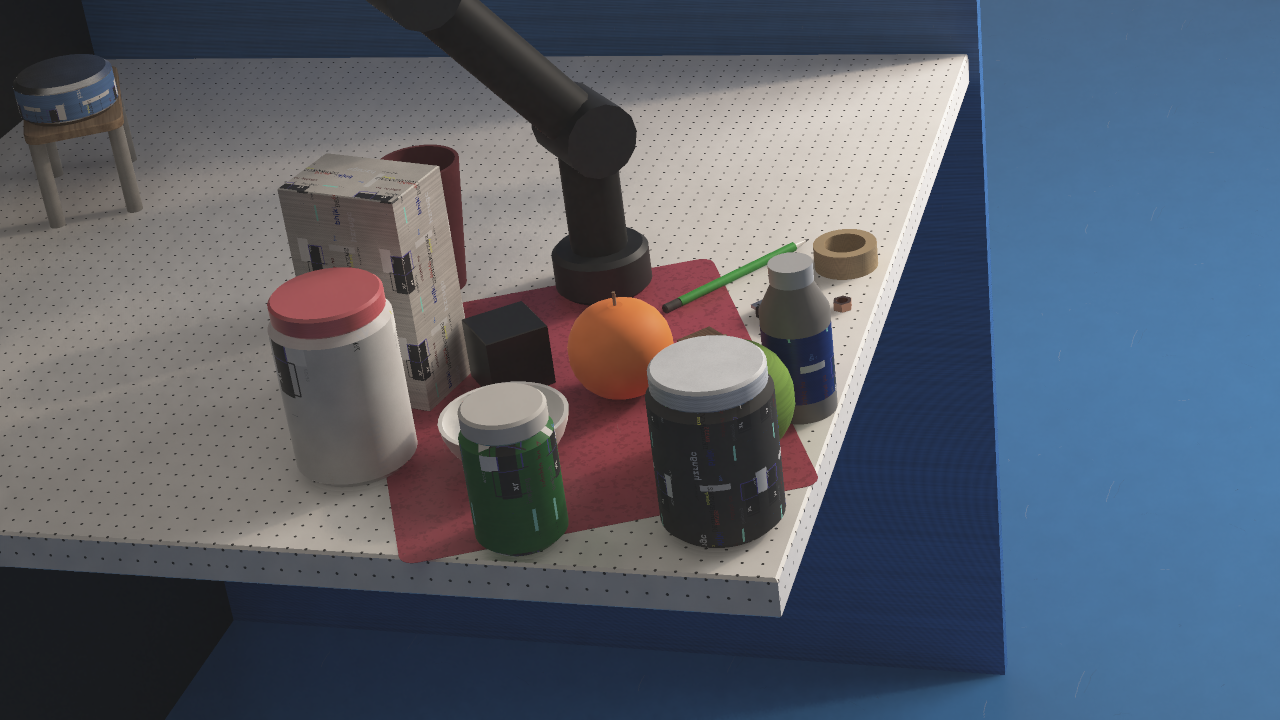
What's the camera's distance to the bottle @ (x=800, y=334)? Answer in a sentence. -> The bottle @ (x=800, y=334) sits about 1.49 meters away.
Depth estimate for the jar @ (x=341, y=377), please. Answer in a sentence. -> That's 1.47 meters.
Is the cube @ (x=508, y=346) less than 0.7 meters from the camera? Yes or no? -> No.
point (x=593, y=368) or point (x=313, y=136) nearer to camera
Answer in a sentence. -> Point (x=593, y=368) is closer.
Which one is farther, camera-wise: point (x=716, y=67) or point (x=603, y=484)? Tell me briefly. -> Farther: point (x=716, y=67)
Work out how far the nut @ (x=842, y=304) is from the camera's viewpoint. Answer in a sentence. -> That's 1.65 meters.
What is the distance between the camera and point (x=331, y=413)? Answer in a sentence. -> It's roughly 1.48 meters from the lens.
Relative to the camera, is point (x=546, y=484) farther off than point (x=1087, y=110)? Yes or no? -> No.
